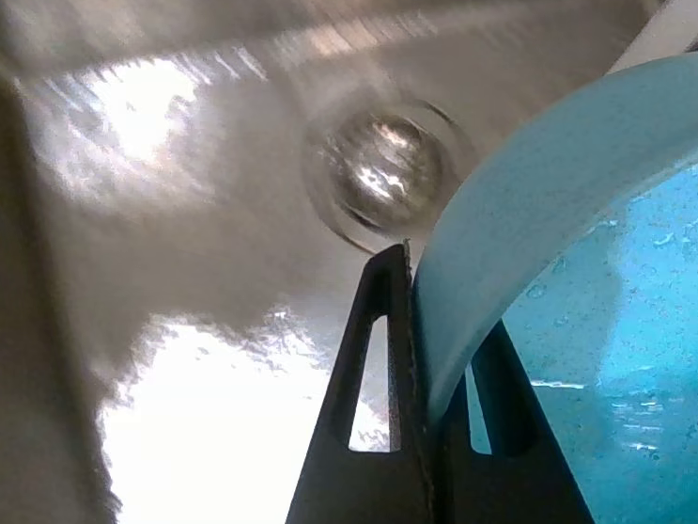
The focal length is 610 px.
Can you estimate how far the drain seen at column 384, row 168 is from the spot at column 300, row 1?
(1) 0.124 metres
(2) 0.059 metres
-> (1)
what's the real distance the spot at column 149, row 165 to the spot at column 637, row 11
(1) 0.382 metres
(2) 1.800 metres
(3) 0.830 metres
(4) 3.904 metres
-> (1)
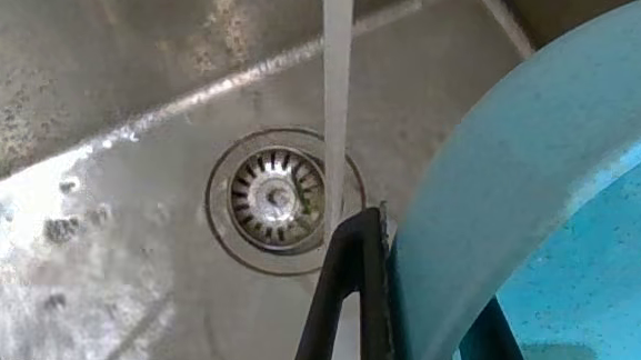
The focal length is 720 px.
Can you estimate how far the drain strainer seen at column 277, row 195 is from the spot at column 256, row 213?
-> 0.022 metres.
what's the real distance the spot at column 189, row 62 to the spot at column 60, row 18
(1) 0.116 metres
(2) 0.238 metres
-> (1)
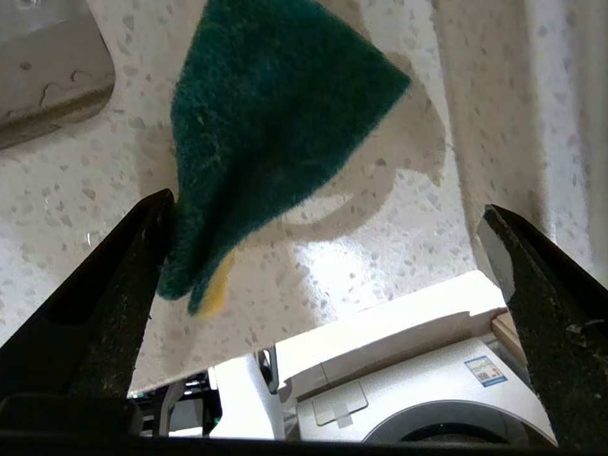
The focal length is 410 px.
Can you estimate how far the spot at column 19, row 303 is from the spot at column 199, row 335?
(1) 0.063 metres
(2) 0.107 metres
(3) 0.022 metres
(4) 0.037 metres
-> (1)
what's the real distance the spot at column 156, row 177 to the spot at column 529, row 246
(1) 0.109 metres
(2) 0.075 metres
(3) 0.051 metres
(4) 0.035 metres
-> (1)
